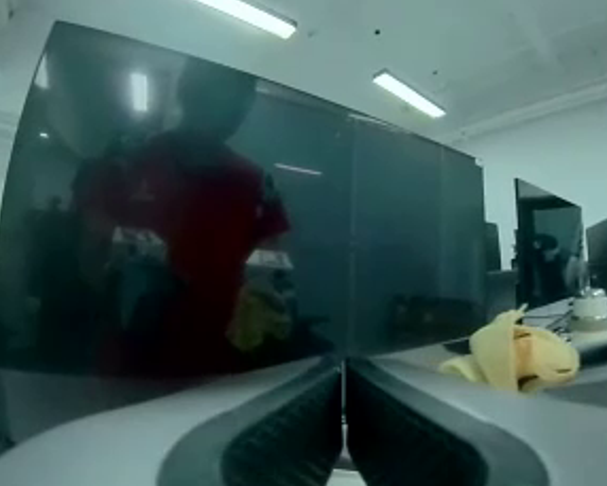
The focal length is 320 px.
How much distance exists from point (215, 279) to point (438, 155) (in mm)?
363

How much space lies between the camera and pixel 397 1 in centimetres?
238.7

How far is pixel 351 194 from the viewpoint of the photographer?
36.7 centimetres

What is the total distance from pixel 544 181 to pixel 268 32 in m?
3.620

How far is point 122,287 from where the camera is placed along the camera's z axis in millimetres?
255

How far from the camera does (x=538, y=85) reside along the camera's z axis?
3099 mm

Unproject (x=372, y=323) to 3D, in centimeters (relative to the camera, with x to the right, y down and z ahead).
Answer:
(8.4, 10.1, 39.1)

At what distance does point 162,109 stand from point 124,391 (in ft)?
0.822

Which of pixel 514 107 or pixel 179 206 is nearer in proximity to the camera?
pixel 179 206

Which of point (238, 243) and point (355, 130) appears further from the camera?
point (355, 130)

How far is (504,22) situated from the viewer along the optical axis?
7.865ft

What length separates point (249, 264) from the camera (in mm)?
311

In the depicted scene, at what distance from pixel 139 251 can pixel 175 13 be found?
3385 millimetres

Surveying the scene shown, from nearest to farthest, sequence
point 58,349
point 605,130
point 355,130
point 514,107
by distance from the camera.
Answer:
1. point 58,349
2. point 355,130
3. point 605,130
4. point 514,107

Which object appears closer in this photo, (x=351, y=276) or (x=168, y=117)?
(x=168, y=117)

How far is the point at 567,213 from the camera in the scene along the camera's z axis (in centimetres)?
79.6

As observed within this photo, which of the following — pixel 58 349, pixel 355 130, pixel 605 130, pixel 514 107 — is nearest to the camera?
pixel 58 349

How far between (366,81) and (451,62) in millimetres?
1079

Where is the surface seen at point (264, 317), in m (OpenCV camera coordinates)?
(-0.039, 0.074, 0.322)

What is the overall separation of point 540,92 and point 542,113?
1.081 ft

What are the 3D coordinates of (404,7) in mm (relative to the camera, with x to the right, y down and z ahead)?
(936, -2236, 2456)

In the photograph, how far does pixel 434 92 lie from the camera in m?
3.774

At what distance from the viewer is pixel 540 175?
3.231 meters
